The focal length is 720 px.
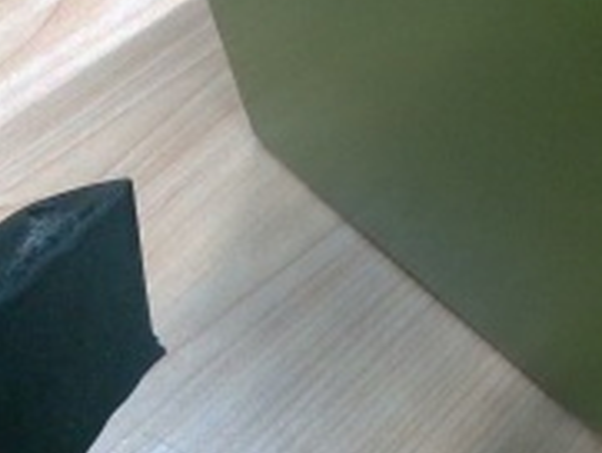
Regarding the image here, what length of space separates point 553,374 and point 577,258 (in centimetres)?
4.9

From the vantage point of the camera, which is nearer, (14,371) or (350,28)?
(14,371)

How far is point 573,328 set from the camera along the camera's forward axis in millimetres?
127

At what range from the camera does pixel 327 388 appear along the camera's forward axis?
0.568 ft

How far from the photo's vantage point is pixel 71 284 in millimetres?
81

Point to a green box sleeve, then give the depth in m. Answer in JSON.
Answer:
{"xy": [560, 101], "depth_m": 0.088}

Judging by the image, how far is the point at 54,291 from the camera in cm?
7.9

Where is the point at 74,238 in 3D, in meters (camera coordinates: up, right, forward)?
(-0.001, -0.023, 0.082)

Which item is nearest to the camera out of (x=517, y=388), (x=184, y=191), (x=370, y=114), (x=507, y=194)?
(x=507, y=194)

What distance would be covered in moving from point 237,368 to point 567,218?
0.10 metres

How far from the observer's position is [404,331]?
17.6 centimetres

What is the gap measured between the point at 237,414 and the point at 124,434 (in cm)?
2.6

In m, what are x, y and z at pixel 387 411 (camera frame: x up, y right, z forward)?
(-0.043, 0.021, 0.168)

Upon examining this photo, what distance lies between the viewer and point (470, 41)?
96mm

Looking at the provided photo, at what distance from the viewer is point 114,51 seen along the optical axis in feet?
0.78

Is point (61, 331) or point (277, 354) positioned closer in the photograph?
point (61, 331)

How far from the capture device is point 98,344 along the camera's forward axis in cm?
8.7

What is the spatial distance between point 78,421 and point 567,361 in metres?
0.09
